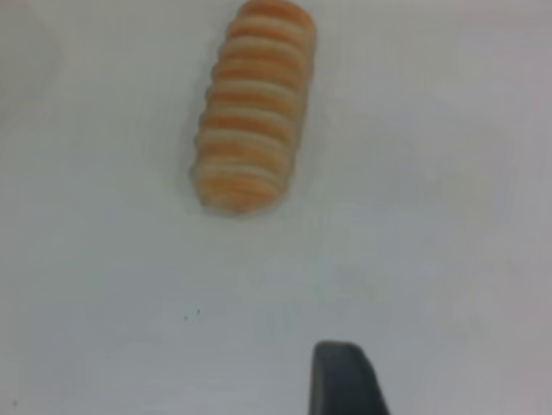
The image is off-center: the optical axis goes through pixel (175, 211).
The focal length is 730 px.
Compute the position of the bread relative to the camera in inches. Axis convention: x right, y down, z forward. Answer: (1.8, -2.1, 17.5)
